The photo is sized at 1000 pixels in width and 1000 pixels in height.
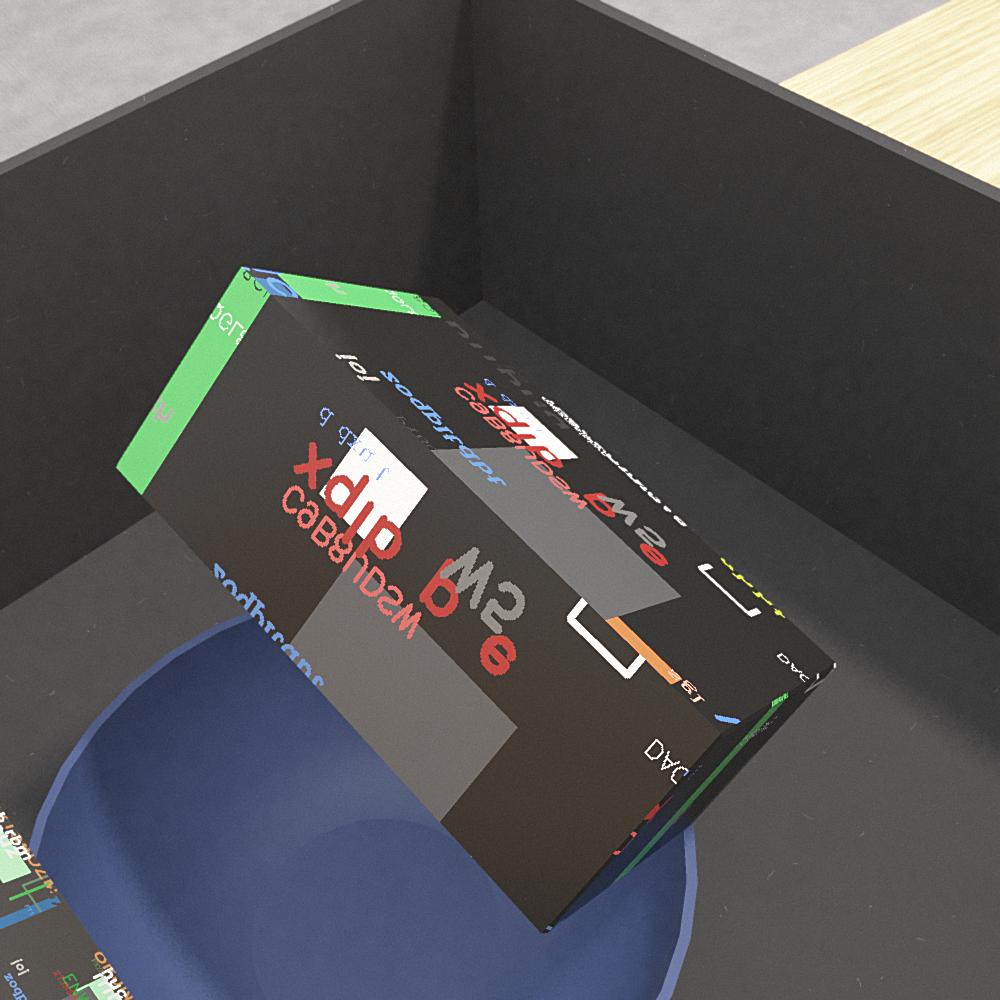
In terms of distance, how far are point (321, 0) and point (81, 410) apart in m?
2.29

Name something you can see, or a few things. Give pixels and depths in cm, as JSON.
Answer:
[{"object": "box", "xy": [468, 579], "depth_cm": 31.5}]

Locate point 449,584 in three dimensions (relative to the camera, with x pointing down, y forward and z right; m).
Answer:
(0.019, 0.318, -0.012)

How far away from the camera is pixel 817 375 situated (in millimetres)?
502

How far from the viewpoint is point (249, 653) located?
17.93 inches

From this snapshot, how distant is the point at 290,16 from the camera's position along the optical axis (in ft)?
8.40

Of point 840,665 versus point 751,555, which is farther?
point 751,555

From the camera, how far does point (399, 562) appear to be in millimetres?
323

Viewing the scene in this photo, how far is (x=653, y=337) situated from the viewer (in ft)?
1.84

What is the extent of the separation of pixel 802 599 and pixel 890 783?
80 millimetres

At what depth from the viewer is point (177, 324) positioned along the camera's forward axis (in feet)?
1.68

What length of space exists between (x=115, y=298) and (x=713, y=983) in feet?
0.98

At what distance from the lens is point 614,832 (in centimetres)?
30.2

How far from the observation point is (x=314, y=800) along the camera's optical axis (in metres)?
0.46

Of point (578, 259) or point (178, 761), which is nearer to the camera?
point (178, 761)

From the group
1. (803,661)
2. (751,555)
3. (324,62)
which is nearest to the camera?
(803,661)

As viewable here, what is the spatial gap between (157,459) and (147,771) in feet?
0.42

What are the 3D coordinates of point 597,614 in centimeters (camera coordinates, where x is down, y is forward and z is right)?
(2.5, 30.1, 2.1)
